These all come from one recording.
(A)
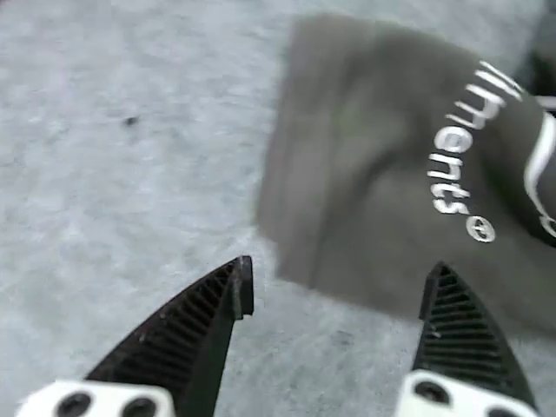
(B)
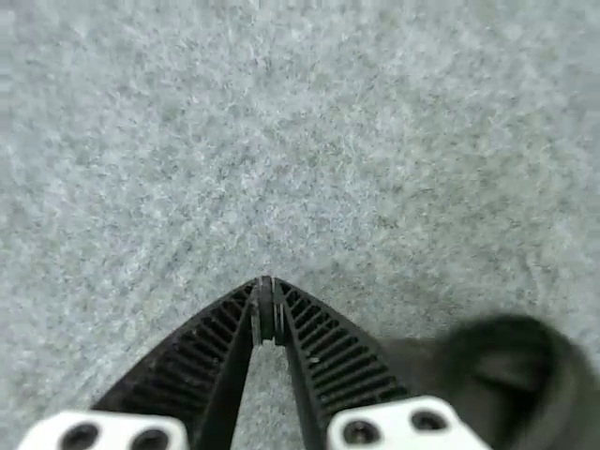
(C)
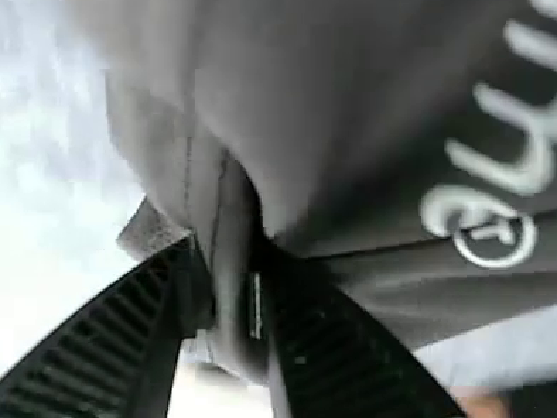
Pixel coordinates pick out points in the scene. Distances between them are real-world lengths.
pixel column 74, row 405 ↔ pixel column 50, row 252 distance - 0.091 meters
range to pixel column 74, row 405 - 0.086 meters
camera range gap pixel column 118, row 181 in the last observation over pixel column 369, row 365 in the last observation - 0.046 meters
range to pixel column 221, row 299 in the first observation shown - 0.109 meters
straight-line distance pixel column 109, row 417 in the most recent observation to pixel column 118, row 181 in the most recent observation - 0.067 meters
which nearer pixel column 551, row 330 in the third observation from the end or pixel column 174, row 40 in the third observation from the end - pixel column 174, row 40 in the third observation from the end
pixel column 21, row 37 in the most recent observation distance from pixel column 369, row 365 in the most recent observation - 0.076 meters
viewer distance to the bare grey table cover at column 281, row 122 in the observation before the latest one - 0.155 meters
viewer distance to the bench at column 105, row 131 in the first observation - 0.174 meters
